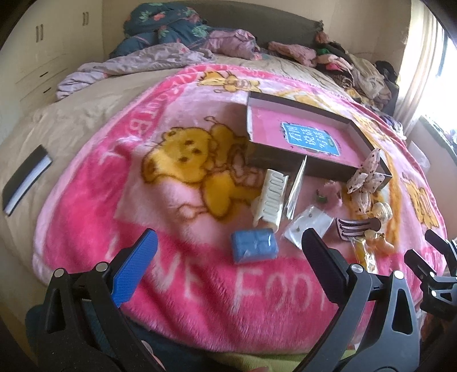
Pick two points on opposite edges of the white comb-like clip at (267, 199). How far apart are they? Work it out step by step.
True span ≈ 2.8 cm
Edge pixels: (258, 197), (283, 203)
Apparent span = √((283 − 258)² + (203 − 197)²) = 26 px
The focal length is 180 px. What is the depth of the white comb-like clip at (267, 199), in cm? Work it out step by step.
Distance from the camera = focal length × true span ÷ apparent span = 180 × 2.8 ÷ 26 = 19.4 cm
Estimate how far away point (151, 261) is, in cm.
15.2
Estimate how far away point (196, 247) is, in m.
0.165
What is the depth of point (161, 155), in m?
0.228
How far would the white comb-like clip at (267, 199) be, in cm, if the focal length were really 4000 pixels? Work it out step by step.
Distance from the camera = focal length × true span ÷ apparent span = 4000 × 2.8 ÷ 26 = 430.8 cm
